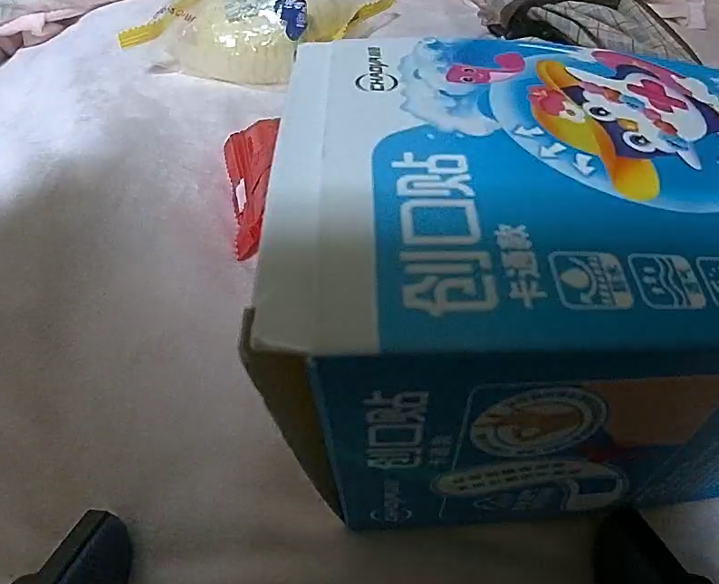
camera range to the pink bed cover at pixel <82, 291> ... 15.5 cm
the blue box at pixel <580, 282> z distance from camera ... 6.4 cm
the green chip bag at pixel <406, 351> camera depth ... not in view
